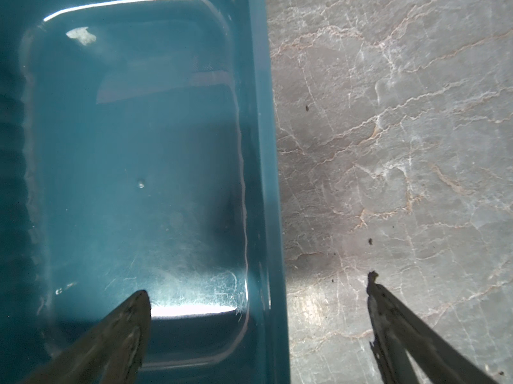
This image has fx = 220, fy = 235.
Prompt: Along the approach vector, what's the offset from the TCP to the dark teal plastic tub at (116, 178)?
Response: Close to 6.5 centimetres.

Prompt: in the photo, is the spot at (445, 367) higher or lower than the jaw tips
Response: In the photo, the spot at (445, 367) appears lower than the jaw tips.

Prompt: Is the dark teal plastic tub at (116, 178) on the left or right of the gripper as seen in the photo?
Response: It's left for the dark teal plastic tub at (116, 178).

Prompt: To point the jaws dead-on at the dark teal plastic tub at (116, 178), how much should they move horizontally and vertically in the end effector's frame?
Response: Aligning the claw with the dark teal plastic tub at (116, 178) in the gripper frame takes 9.3 centimetres left and 3.0 centimetres up.

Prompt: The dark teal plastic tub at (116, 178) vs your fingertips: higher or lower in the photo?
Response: In the photo, the dark teal plastic tub at (116, 178) appears higher than the fingertips.

